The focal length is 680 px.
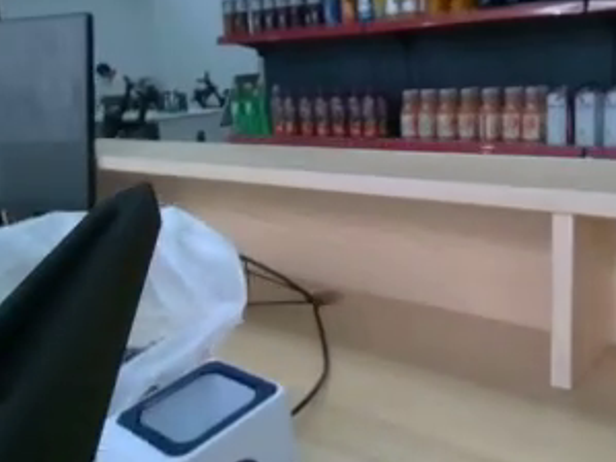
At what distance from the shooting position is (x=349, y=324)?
2.462 feet

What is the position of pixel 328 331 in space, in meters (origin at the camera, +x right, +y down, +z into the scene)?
(0.024, 0.111, 0.740)

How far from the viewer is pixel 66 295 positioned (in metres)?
0.094

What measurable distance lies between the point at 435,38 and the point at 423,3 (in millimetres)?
202

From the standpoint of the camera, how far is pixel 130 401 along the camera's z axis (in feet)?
1.713

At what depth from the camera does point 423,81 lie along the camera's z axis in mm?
2240

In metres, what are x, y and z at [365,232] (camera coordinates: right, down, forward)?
(0.071, 0.002, 0.809)

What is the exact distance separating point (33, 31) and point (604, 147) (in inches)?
54.35

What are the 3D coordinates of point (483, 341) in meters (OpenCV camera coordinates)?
(0.178, 0.113, 0.669)

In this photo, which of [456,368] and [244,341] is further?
[244,341]

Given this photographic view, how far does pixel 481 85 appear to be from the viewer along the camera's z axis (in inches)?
82.33

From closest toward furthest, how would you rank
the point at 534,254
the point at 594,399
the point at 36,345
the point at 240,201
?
the point at 36,345 < the point at 594,399 < the point at 534,254 < the point at 240,201

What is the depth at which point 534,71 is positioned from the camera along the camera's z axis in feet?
6.402

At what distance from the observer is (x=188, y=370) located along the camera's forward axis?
0.559 metres

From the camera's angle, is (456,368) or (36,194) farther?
(36,194)

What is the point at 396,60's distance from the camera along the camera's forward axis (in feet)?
7.521

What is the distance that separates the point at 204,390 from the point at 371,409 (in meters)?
0.150

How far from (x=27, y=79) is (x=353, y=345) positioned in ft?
2.272

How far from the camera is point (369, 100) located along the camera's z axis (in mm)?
2299

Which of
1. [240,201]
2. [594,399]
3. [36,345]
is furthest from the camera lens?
[240,201]

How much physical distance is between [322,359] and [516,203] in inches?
10.19

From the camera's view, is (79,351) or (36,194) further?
(36,194)

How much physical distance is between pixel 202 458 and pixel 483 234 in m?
0.383
